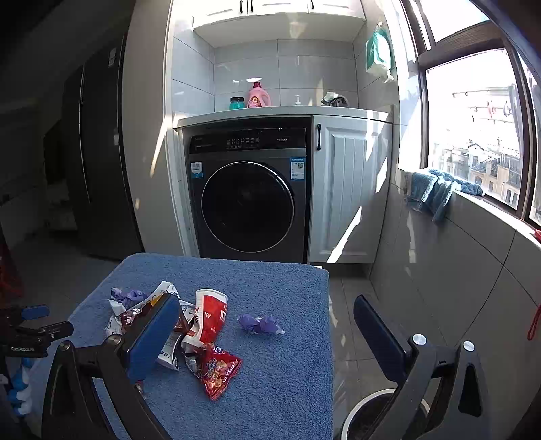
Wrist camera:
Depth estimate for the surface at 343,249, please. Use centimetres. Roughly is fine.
110 centimetres
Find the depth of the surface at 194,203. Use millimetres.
1064 millimetres
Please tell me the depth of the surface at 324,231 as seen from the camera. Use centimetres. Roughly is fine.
107 centimetres
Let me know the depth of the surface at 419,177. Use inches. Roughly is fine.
24 inches
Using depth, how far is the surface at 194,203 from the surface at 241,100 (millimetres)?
856 millimetres
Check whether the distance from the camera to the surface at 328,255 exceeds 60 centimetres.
yes
